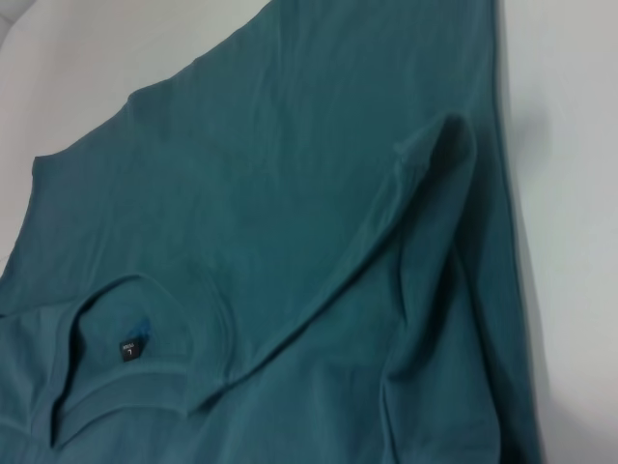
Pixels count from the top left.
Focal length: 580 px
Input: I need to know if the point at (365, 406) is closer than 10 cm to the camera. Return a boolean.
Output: False
